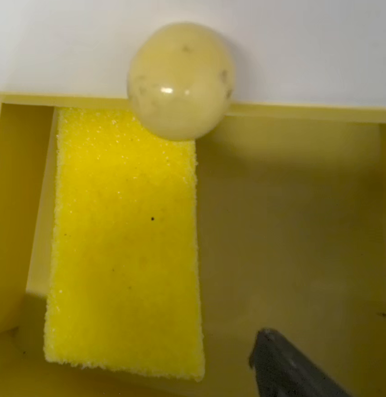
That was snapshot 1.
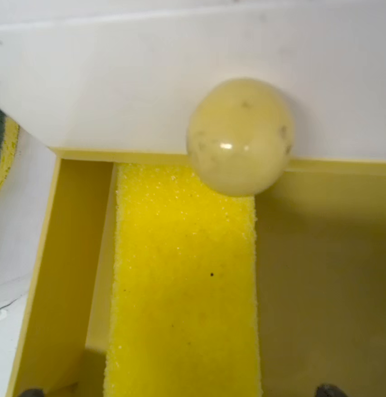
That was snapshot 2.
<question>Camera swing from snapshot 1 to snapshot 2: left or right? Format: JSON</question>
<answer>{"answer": "left"}</answer>
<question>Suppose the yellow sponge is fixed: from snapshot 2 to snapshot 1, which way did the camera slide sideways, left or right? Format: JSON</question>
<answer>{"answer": "right"}</answer>
